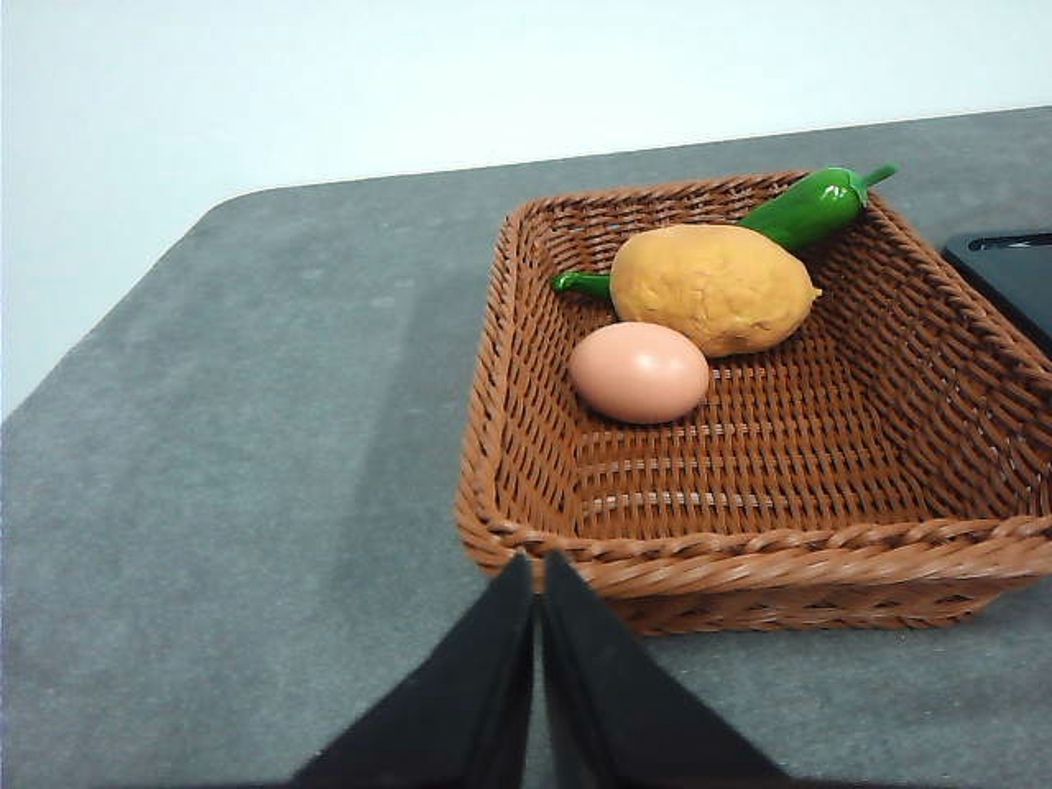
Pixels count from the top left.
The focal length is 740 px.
<question>Seen from the camera, is the motion left or right when the hand shifts sideways from where the green pepper near (801, 206) is to where the egg near (640, 370) is?</question>
<answer>left</answer>
<question>If someone named the wrong side of the green pepper near (801, 206) for the egg near (640, 370) from the camera's view, which side would a correction say: right or left?</question>
<answer>left</answer>
